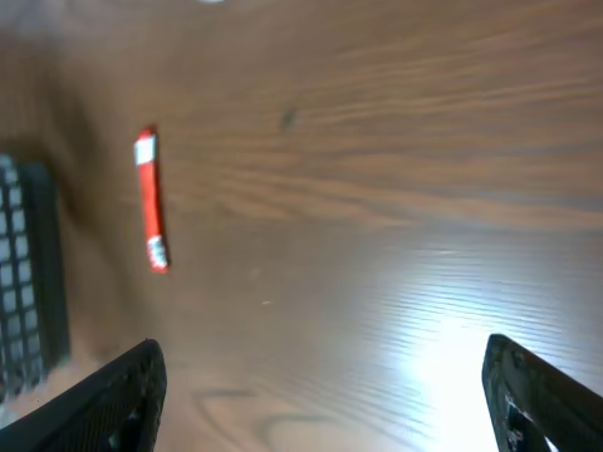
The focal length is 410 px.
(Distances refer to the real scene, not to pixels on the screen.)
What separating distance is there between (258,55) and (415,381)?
0.959ft

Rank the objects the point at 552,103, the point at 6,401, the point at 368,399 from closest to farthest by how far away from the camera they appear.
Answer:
1. the point at 552,103
2. the point at 368,399
3. the point at 6,401

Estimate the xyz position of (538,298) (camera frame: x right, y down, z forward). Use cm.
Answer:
(14.6, 4.5, 24.5)

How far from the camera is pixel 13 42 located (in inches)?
24.28

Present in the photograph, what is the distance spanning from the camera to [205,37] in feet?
1.248

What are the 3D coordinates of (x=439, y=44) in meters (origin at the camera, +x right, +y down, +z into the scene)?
(0.089, -0.117, 0.258)

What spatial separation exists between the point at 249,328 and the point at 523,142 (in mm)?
289

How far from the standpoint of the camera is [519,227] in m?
0.246

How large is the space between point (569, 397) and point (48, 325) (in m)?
0.709

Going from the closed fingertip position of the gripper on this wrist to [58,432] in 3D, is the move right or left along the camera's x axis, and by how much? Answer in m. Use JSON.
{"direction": "left", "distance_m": 0.041}

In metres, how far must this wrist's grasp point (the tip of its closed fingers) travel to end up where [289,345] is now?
0.290

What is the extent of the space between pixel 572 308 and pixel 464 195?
9.2 centimetres

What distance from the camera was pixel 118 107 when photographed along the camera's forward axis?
0.480 meters

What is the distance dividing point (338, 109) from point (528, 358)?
0.847 feet

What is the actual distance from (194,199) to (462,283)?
0.274 metres

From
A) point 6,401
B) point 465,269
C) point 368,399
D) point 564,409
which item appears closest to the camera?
point 564,409

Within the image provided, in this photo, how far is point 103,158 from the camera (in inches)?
20.22

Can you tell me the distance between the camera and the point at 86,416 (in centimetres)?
6.9

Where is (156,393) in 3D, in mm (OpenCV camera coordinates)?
(-33, 38, 93)

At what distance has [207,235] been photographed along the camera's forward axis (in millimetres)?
419

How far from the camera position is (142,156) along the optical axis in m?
0.455

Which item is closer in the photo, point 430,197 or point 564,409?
point 564,409

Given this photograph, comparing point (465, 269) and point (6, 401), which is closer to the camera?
point (465, 269)

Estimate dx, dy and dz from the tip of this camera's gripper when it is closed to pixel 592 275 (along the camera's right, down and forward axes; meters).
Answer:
(0.164, -0.006, 0.131)

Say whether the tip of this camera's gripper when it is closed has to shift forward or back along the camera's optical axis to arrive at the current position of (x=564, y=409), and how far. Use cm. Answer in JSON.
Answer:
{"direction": "back", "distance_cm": 3.2}

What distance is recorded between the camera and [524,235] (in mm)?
244

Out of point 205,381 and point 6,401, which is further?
point 6,401
